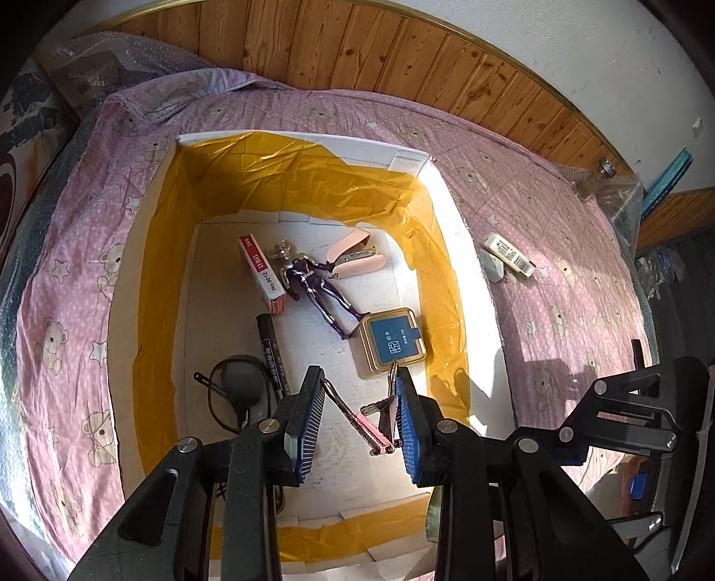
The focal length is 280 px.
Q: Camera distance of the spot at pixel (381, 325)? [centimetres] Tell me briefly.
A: Somewhere near 21.9 cm.
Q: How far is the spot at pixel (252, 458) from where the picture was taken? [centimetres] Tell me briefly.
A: Somewhere near 6.2 cm.
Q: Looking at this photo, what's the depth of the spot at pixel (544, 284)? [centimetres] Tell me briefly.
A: Maybe 38.3 cm.
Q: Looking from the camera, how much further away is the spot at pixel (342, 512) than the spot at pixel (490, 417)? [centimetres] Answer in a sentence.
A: The spot at pixel (342, 512) sits 3.6 cm further back.
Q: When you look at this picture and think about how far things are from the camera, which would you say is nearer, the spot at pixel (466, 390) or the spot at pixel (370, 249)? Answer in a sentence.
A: It's the spot at pixel (466, 390).
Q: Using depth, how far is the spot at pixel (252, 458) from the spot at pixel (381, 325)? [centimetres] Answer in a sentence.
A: I'd say 16.6 cm.
